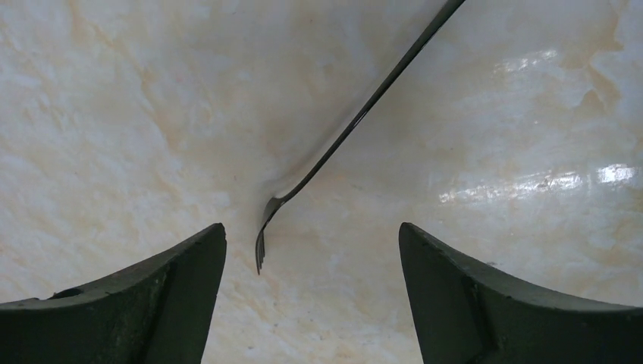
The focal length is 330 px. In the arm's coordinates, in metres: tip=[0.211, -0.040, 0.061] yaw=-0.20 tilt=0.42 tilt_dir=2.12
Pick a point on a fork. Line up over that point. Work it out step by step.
Fork: at (277, 201)
Where the gripper would land: (339, 175)
Gap right in the picture ≈ -0.040 m
Gap up in the picture ≈ -0.025 m
Picture right, in the arm's axes = (cos(yaw), sin(yaw)) = (cos(-0.20), sin(-0.20)) = (0.980, -0.199)
Picture up, in the arm's axes = (-sin(yaw), cos(yaw)) = (0.199, 0.980)
Move = gap right · picture right + gap up · picture up = -0.040 · (0.980, -0.199) + (-0.025) · (0.199, 0.980) = (-0.044, -0.017) m
Goal = tip + move = (0.211, -0.040) + (-0.044, -0.017) = (0.167, -0.057) m
Distance to move = √((-0.044)² + (-0.017)²) = 0.047 m
Lined up before the move (within 0.02 m)? 0.047 ≥ 0.02, so no
